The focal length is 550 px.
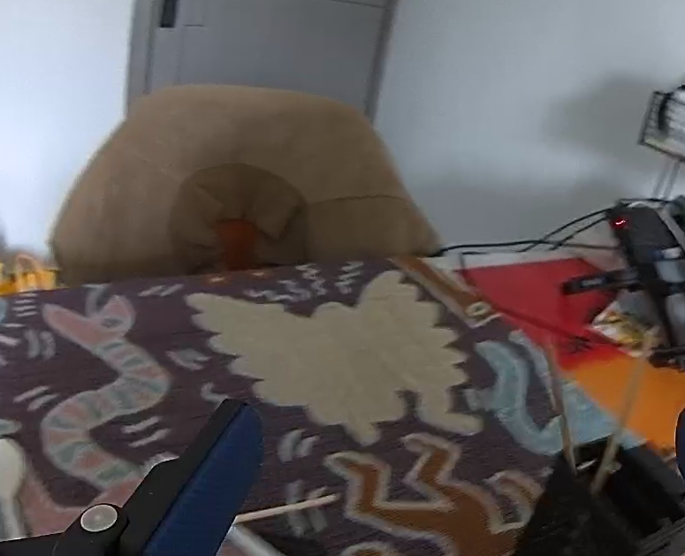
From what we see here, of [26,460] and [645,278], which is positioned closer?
[26,460]

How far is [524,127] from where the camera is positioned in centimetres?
118.7

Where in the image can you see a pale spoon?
(5, 476)

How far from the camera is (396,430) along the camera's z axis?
43.1 cm

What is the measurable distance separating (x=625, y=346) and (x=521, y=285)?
0.168 metres

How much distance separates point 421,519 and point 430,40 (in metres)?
1.474

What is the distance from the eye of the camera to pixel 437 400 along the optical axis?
1.528 feet

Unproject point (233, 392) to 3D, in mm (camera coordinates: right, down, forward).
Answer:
(-94, 95, 450)

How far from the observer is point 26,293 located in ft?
1.713

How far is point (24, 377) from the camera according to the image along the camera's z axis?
16.40 inches

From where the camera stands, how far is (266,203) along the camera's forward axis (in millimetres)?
783

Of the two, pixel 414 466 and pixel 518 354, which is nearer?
pixel 414 466

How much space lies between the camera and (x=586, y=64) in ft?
3.246

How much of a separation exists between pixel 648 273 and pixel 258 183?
53.8 cm

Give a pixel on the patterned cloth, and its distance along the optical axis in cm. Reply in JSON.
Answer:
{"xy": [322, 353], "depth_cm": 51.1}

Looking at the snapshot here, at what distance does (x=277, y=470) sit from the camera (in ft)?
1.252

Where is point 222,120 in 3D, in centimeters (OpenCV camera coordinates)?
(-18.3, -22.4, 76.4)

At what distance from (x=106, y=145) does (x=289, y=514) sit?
0.596m

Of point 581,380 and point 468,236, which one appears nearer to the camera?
point 581,380
